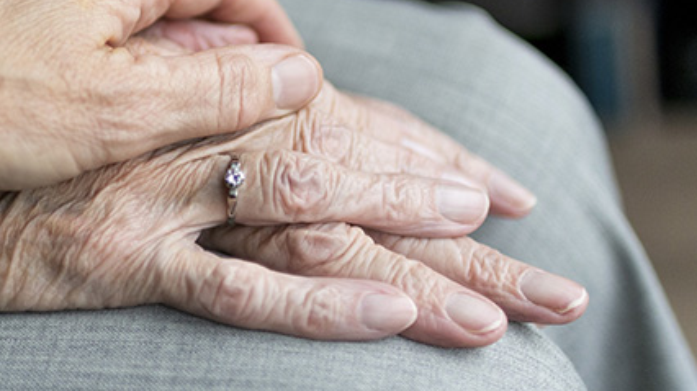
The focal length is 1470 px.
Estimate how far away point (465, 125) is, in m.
0.439
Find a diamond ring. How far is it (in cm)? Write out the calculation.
Location: (233, 187)
Edge pixels: (229, 226), (234, 156)
Span in the image = sqrt((234 - 229)**2 + (226 - 156)**2) = 70 px
Physical span ~ 1.8 cm
Depth = focal length * physical span / span in the image = 1470 * 1.8 / 70 = 37.8 cm
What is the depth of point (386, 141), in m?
0.414
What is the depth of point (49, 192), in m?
0.380
